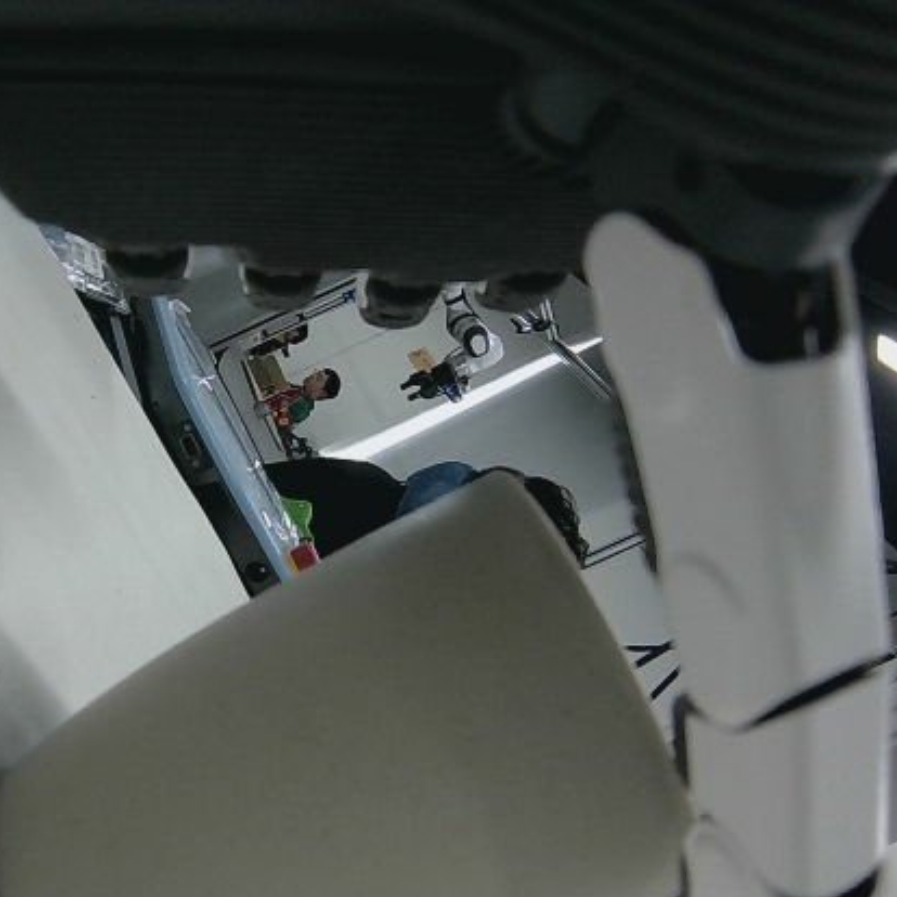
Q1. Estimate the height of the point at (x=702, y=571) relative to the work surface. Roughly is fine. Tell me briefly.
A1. It's 4 in up.

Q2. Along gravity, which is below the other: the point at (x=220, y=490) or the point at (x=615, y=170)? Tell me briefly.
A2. The point at (x=220, y=490) is lower.

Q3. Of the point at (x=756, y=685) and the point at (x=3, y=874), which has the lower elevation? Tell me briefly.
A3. The point at (x=3, y=874) is lower.

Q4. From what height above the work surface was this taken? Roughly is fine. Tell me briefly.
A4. It's 3 in up.

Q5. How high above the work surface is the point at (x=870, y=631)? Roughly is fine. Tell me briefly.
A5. It's 5 in up.

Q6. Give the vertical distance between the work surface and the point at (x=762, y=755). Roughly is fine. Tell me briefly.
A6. Its height is 4 in.

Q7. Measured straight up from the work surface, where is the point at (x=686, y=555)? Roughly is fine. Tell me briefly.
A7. It's 4 in up.

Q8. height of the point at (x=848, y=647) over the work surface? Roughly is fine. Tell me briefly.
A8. Its height is 5 in.

